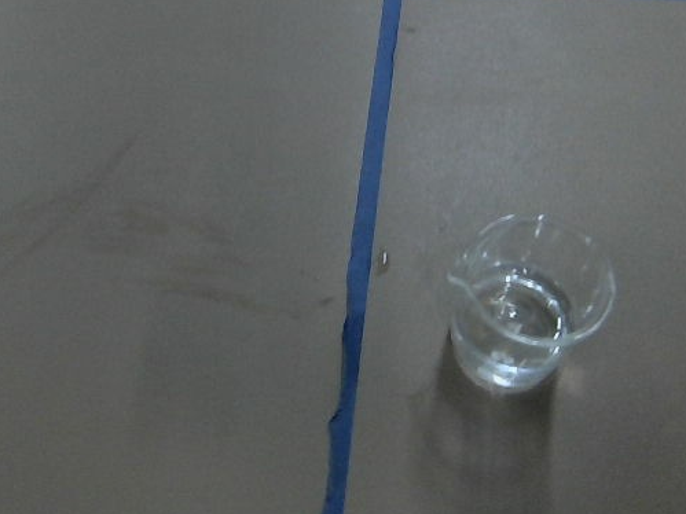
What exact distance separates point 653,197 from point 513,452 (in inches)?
5.43

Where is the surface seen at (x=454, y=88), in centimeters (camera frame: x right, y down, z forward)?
(5.8, -8.7, 33.1)

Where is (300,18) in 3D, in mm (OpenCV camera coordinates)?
(-24, -135, 360)

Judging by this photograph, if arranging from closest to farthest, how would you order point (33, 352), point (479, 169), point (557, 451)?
point (557, 451) → point (33, 352) → point (479, 169)

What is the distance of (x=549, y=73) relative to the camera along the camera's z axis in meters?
0.333

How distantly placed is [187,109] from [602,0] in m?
0.236

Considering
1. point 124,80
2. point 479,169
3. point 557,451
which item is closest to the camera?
point 557,451

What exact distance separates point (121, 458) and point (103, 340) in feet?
0.172

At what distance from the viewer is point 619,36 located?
343mm

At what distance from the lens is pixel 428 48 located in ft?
1.131

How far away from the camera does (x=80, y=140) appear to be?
1.070 ft

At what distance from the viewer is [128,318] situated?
27.9 centimetres

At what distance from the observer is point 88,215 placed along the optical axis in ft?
1.002

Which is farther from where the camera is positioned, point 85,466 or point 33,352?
point 33,352

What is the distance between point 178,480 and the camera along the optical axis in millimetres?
247

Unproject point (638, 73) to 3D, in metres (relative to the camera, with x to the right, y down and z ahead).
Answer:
(0.152, -0.094, 0.331)

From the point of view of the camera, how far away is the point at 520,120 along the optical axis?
0.320 metres

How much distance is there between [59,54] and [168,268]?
0.159 m

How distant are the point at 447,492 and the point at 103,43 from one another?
29.8 cm

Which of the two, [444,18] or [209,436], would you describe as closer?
[209,436]

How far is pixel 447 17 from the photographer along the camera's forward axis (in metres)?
0.355

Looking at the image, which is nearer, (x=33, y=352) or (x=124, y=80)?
(x=33, y=352)

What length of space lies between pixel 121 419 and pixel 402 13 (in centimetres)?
25.9
